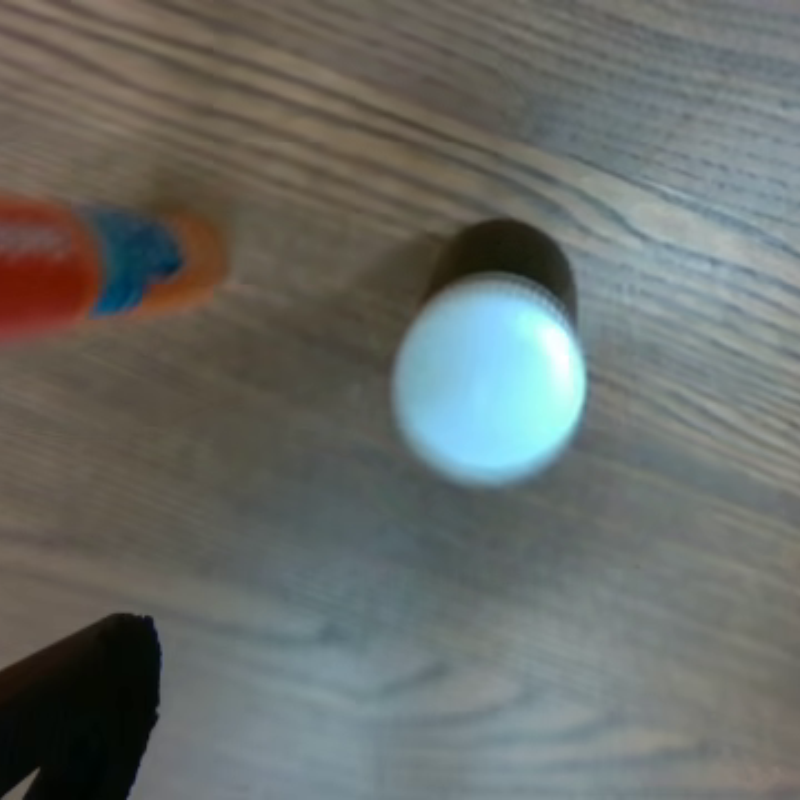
**Please estimate the fingertips' distance from the white cap seen at x=490, y=367. Answer in cm.**
That's about 4.0 cm.

